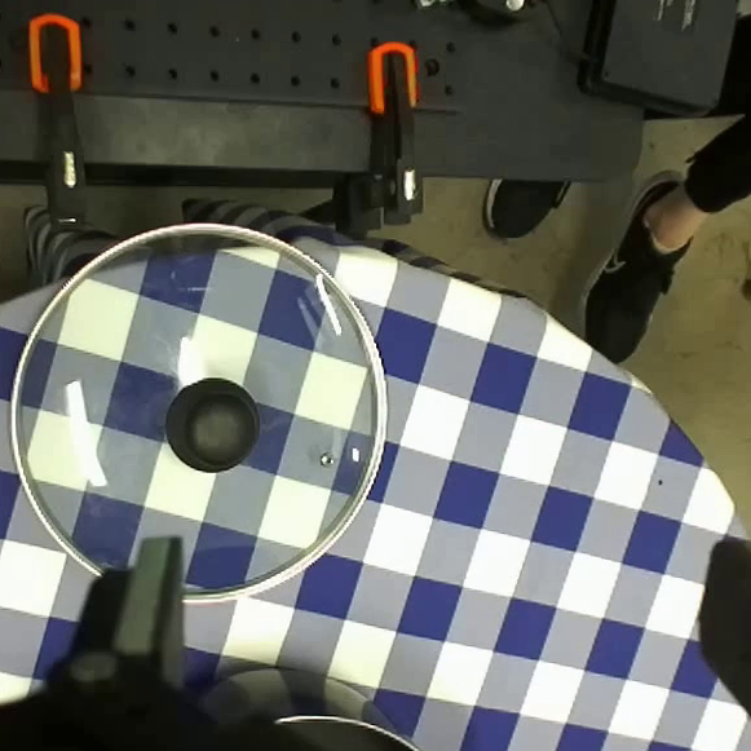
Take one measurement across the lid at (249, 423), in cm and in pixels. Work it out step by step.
Physical size ≈ 24.4 cm
Edges: (24, 356), (378, 462)
Size in the image = √((378 - 24)² + (462 - 356)²) = 370 px
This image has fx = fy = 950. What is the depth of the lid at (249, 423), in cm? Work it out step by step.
Distance = focal length × physical size / size in the image = 950 × 24.4 / 370 = 62.6 cm
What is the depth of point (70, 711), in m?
0.109
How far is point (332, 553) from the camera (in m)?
0.663
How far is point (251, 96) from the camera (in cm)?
59.5
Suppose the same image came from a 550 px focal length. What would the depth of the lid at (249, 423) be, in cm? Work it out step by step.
Distance = focal length × physical size / size in the image = 550 × 24.4 / 370 = 36.3 cm
